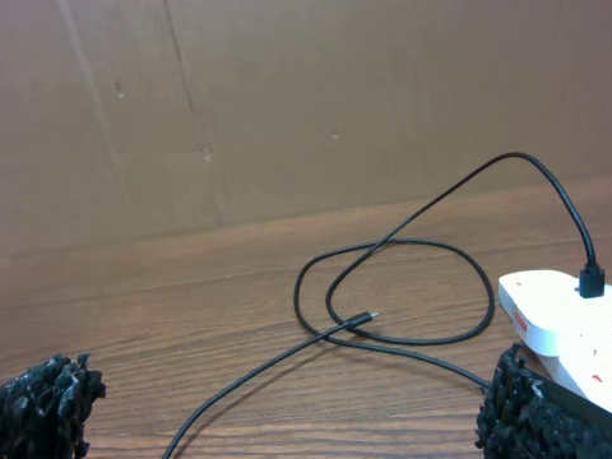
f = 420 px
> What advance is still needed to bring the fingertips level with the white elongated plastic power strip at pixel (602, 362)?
About 5.2 in along the axis.
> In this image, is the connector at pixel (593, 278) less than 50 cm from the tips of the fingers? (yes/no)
yes
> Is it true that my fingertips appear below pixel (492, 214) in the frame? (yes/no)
Yes.
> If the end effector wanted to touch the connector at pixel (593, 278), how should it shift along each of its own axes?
The hand-frame displacement from the fingertips to the connector at pixel (593, 278) is 7.8 in to the right, 2.8 in down and 6.4 in forward.
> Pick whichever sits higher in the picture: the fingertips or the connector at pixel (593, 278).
The connector at pixel (593, 278) is higher in the picture.
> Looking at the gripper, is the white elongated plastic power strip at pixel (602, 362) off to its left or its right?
The answer is right.
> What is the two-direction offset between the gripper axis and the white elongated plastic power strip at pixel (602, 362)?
It's 7.8 in to the right and 4.6 in down in the gripper's frame.
